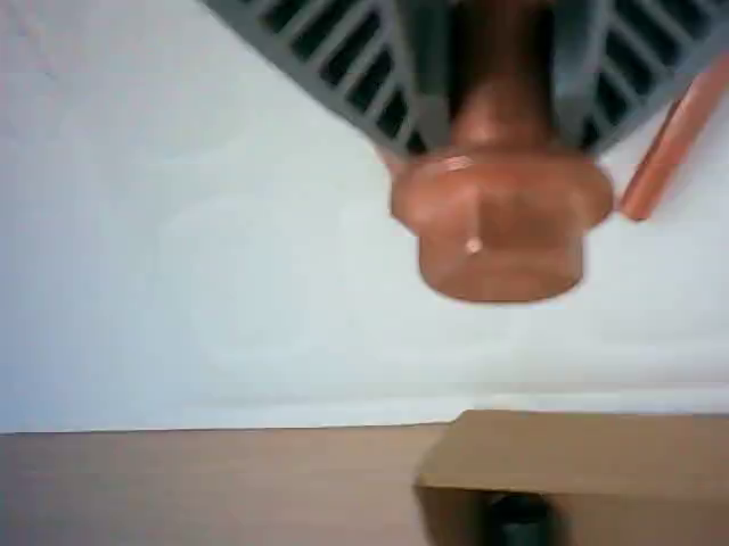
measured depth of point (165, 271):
27.1 centimetres.
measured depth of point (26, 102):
27.3 centimetres.
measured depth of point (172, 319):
26.8 centimetres.
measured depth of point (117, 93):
28.1 centimetres.
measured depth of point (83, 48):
27.8 centimetres.
